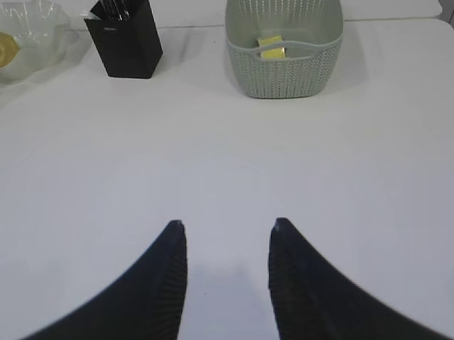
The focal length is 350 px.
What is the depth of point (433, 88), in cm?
47.5
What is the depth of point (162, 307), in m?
0.084
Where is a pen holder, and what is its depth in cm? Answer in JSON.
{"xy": [128, 44], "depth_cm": 50.7}
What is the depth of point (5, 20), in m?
0.652
